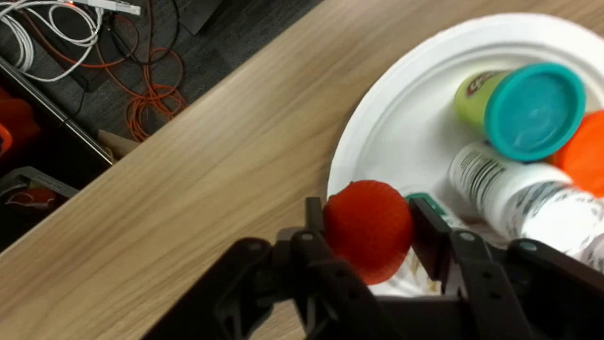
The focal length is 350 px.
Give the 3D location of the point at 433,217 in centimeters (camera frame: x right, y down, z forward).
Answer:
(5.4, 1.9, 14.4)

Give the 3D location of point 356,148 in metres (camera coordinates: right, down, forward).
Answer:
(0.034, -0.015, 0.224)

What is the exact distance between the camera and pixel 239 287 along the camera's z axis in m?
0.097

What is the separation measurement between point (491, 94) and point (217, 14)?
1.207 m

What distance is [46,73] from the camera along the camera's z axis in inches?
50.49

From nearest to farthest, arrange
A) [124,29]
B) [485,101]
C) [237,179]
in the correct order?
[485,101], [237,179], [124,29]

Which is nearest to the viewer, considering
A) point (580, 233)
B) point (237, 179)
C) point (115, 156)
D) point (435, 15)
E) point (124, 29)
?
point (580, 233)

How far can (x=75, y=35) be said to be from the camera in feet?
4.053

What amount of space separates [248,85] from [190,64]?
1165mm

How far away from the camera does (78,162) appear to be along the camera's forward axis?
1274mm

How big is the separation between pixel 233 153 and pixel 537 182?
18.3cm

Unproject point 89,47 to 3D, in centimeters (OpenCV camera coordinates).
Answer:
(-77.0, -44.7, 124.7)

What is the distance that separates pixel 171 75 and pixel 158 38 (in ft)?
0.427

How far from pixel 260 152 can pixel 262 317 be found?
144 millimetres

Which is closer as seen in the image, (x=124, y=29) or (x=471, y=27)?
(x=471, y=27)

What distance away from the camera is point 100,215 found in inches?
10.25

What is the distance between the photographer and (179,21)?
122.7 cm

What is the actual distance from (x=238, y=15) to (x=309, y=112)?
3.735 feet

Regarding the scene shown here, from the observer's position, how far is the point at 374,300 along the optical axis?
0.087 m

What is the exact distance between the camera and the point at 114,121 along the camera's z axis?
134.8 centimetres

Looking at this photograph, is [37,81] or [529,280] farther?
[37,81]

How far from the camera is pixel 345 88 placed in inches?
9.14

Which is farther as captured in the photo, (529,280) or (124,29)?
(124,29)
